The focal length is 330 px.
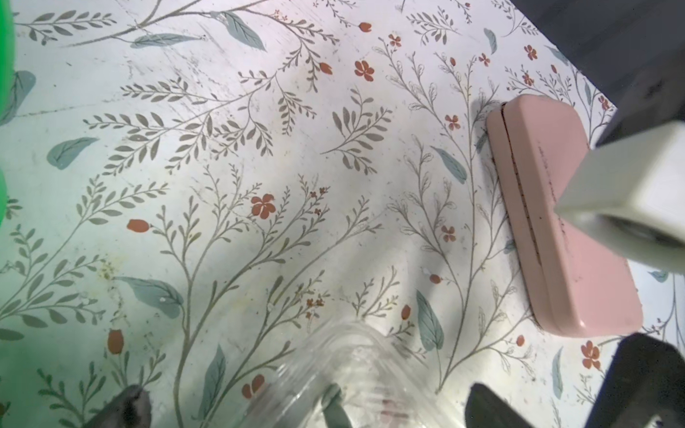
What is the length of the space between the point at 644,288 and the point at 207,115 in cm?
36.6

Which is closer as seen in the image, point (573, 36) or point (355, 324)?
point (355, 324)

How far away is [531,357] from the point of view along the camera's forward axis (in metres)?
0.230

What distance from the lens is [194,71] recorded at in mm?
185

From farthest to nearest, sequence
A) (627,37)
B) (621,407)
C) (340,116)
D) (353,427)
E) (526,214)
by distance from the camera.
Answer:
1. (627,37)
2. (526,214)
3. (340,116)
4. (353,427)
5. (621,407)

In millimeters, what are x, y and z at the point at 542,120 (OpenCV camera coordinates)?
(146, -64, 261)

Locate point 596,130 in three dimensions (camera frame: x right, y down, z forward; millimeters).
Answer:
(242, -76, 348)

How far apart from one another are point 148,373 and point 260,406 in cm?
5.3

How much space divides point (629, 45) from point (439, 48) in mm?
252

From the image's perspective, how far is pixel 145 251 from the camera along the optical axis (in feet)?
0.484

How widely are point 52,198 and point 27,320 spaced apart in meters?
0.051

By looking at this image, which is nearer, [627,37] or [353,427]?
[353,427]

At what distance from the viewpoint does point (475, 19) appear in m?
0.322

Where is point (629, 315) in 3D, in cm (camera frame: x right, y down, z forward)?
(18.5, 6.2, 23.6)

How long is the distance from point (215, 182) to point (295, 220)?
1.93 inches

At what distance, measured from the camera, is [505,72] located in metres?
0.315

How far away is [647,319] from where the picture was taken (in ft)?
0.959

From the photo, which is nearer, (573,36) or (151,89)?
(151,89)

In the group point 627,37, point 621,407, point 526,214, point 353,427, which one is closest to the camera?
point 621,407

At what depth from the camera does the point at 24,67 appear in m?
0.146

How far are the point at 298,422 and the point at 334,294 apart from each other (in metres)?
0.061

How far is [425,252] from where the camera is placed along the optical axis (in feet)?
0.719

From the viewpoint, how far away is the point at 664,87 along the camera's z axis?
90 millimetres
